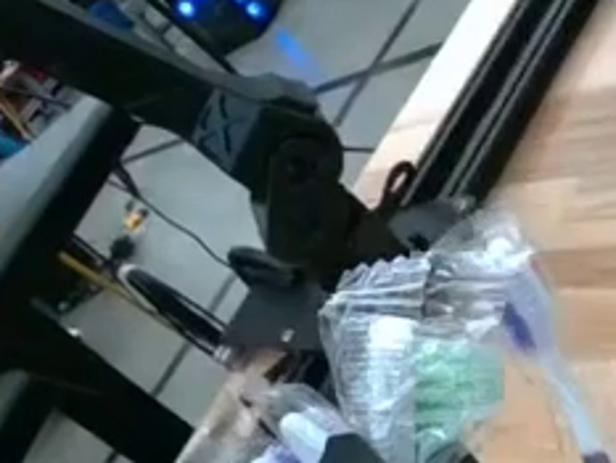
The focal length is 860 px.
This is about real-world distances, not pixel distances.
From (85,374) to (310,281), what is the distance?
0.425 meters

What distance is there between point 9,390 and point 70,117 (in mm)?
446

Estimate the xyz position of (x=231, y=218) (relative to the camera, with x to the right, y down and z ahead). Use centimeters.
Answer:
(-31.4, -4.8, 355.5)

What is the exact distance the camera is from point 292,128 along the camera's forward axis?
1.638ft

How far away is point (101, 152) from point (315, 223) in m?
0.580

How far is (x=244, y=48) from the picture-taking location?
5.170 m

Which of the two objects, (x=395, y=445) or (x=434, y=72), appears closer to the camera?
(x=395, y=445)

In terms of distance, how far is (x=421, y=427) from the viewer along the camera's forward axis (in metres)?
0.093

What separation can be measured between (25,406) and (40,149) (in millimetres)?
420

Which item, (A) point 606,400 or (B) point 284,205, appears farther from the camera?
(B) point 284,205

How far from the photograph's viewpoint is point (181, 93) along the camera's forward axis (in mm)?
499

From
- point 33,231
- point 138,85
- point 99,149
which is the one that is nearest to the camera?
point 138,85

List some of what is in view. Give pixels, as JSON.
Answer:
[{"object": "holder", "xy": [426, 366]}]

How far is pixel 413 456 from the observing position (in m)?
0.092

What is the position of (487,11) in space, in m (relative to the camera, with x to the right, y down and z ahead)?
(0.163, -0.196, 0.799)

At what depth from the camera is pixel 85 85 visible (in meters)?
0.491

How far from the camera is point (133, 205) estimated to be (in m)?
4.694

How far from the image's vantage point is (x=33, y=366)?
889mm
